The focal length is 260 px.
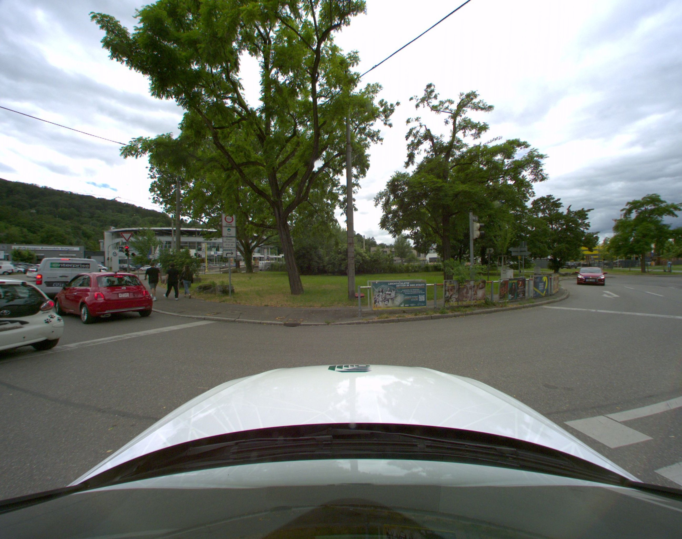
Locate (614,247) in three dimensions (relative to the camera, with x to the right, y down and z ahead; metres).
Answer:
(48.62, -3.61, 46.12)

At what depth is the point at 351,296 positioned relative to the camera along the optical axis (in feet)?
34.7

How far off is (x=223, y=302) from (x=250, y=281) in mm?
8970

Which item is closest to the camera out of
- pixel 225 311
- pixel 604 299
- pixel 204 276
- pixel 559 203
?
pixel 225 311

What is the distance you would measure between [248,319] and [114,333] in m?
3.24

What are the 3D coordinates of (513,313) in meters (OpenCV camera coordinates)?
(5.58, 1.51, 8.51)

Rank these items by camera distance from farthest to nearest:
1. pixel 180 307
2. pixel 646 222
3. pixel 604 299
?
pixel 646 222 > pixel 604 299 > pixel 180 307

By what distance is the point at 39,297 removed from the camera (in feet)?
15.9

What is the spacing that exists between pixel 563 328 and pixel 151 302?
12.2 metres

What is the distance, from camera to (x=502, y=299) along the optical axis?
9.70 metres

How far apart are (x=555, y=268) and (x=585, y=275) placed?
23.4 meters

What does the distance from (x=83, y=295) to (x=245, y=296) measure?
5.56 meters

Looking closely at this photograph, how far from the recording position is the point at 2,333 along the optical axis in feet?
13.9

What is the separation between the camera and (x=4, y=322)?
14.2 feet

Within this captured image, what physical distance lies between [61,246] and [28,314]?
367 feet

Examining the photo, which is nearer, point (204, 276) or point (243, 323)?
point (243, 323)

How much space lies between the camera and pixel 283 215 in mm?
11826

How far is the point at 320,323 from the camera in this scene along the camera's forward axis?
25.8 feet

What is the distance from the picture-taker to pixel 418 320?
7868 mm

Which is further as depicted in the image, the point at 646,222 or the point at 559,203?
the point at 646,222

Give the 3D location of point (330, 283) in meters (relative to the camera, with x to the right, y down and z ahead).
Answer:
(-1.05, 1.05, 17.99)

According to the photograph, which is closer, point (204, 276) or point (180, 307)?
point (180, 307)

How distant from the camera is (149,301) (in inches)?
330
